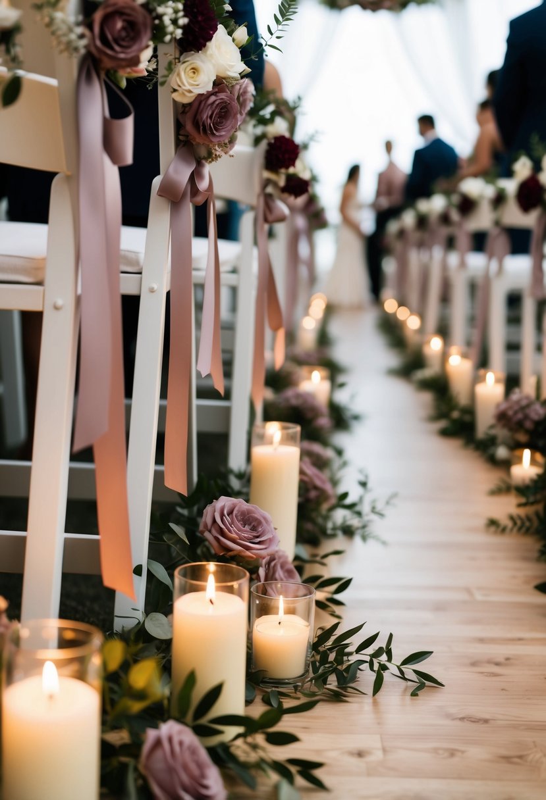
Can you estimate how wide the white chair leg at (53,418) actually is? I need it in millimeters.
Best guess: 39mm.
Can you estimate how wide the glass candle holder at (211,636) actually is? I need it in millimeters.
Best guess: 83mm.
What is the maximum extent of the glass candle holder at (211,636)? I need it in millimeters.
Roughly 208mm at its longest.
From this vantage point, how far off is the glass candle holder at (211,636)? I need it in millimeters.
About 1573mm from the camera.
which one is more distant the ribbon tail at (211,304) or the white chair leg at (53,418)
I'd go with the ribbon tail.
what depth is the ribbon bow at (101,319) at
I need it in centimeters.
Looks like 162.6cm.
